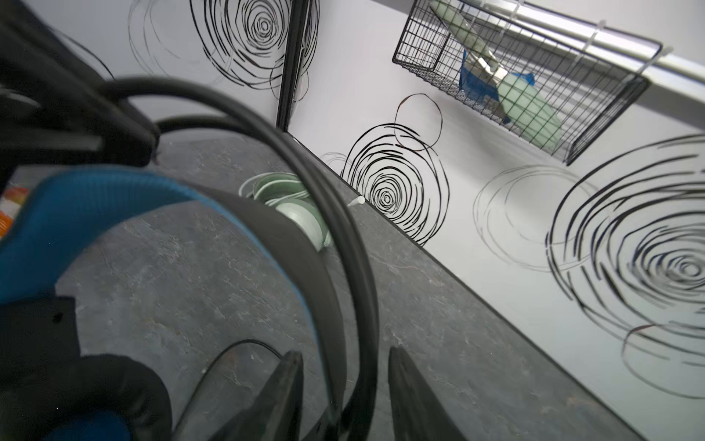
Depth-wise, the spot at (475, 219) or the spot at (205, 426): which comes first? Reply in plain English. It looks like the spot at (205, 426) is nearer.
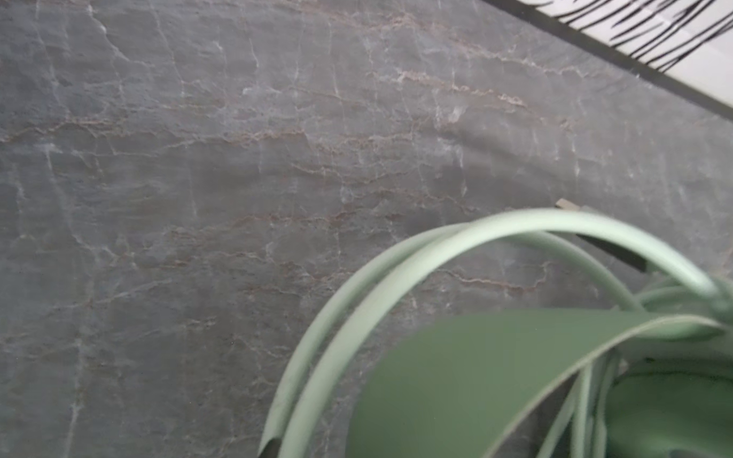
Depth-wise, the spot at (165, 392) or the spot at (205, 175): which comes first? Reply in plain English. It looks like the spot at (165, 392) is nearer.
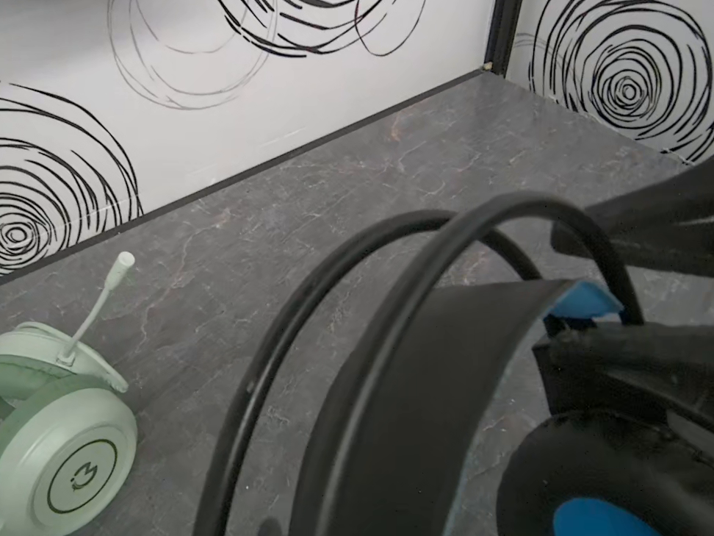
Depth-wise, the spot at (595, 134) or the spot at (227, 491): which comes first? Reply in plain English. It looks like the spot at (227, 491) is nearer.
